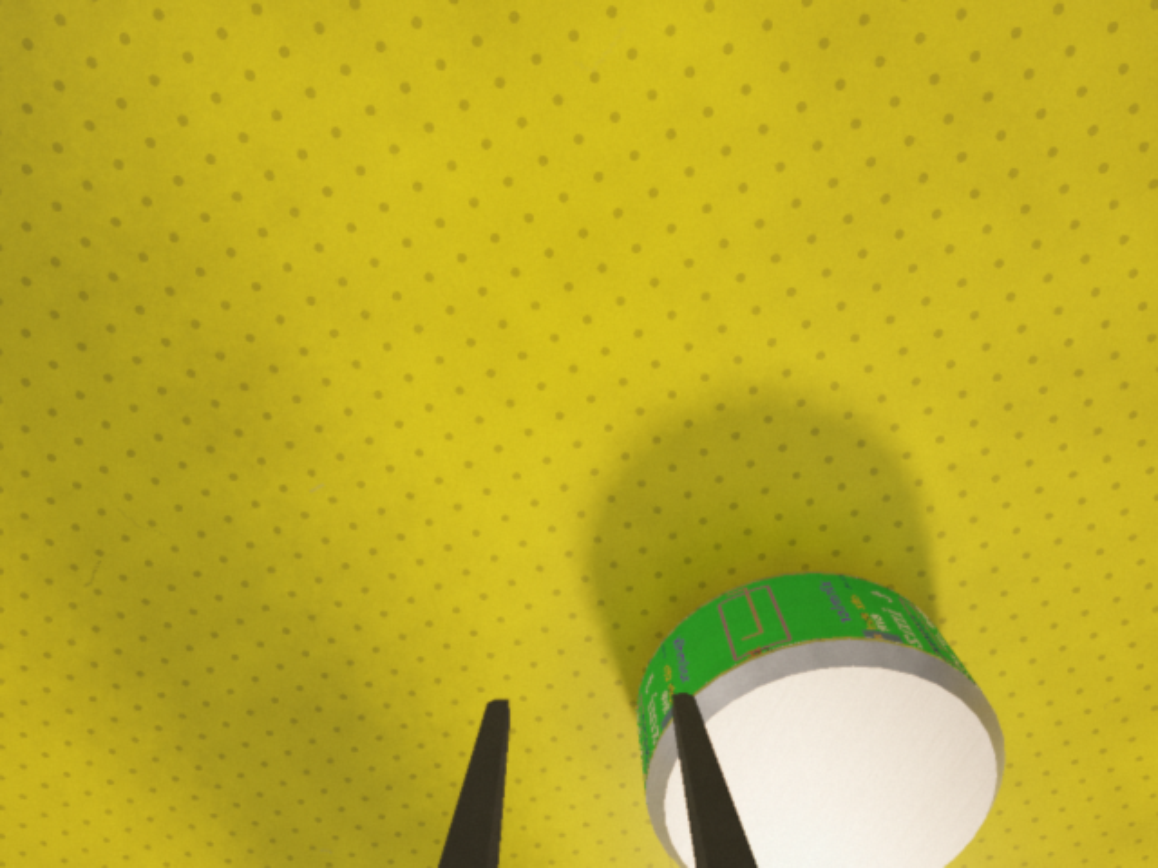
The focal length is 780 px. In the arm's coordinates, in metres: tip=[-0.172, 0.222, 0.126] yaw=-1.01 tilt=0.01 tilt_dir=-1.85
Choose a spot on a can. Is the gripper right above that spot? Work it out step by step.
Can: at (824, 726)
Going straight down, the gripper lands at: (582, 502)
Offset right in the picture: about 0.052 m
Offset up in the picture: about -0.040 m
Picture right, in the arm's axes = (cos(yaw), sin(yaw)) = (cos(-1.01), sin(-1.01)) = (0.532, -0.847)
Picture up, in the arm's axes = (-sin(yaw), cos(yaw)) = (0.847, 0.532)
Move = offset right * picture right + offset up * picture up = 0.052 * (0.532, -0.847) + (-0.040) * (0.847, 0.532) = (-0.006, -0.065) m
Target = tip + move = (-0.172, 0.222) + (-0.006, -0.065) = (-0.178, 0.157) m
Distance to move = sqrt((-0.006)^2 + (-0.065)^2) = 0.065 m
Lined up (within 0.02 m)? 0.065 >= 0.02, so no
